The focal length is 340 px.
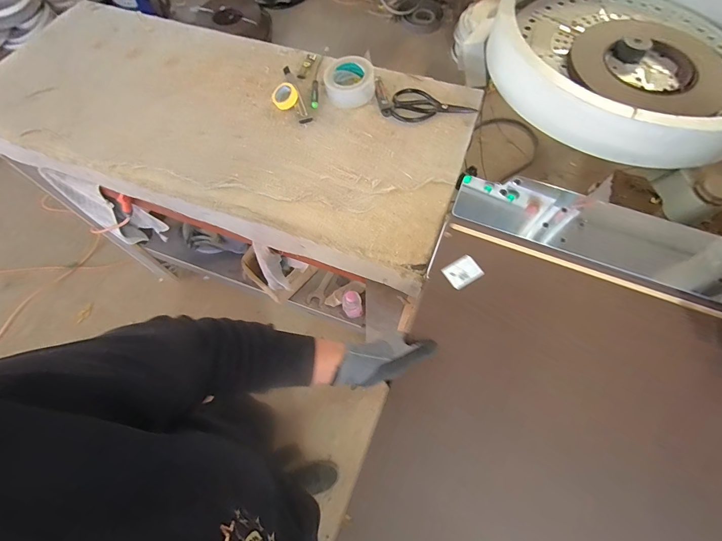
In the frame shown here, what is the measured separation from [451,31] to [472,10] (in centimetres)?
32.8

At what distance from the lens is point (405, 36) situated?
2.319m

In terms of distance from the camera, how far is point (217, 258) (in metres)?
1.341

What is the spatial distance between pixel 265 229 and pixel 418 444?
51.1 cm

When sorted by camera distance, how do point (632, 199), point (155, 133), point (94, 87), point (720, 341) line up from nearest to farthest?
point (720, 341), point (155, 133), point (94, 87), point (632, 199)

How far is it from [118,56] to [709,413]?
4.739ft

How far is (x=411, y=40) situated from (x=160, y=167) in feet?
7.290

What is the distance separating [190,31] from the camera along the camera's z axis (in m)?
0.928

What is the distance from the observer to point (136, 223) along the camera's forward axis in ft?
4.037

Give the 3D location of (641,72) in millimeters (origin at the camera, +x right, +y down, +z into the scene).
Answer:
(653, -462, 792)

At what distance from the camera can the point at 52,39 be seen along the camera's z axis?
2.978 feet

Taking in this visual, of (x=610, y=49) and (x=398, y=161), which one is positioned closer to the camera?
(x=398, y=161)

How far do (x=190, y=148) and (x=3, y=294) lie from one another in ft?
5.547

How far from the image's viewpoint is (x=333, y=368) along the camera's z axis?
47.5cm

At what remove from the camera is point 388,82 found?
0.811 metres

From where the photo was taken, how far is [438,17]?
2234 mm

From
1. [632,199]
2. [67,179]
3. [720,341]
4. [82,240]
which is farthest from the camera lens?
[82,240]

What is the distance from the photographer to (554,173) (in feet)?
5.764

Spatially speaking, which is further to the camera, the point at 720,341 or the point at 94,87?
the point at 94,87

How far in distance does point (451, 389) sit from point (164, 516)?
52.9cm

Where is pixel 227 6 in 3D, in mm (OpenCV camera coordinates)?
(-857, -1699, 2184)

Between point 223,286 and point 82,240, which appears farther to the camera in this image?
point 82,240

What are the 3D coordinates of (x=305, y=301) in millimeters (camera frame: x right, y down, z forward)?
(-210, 117, 1275)
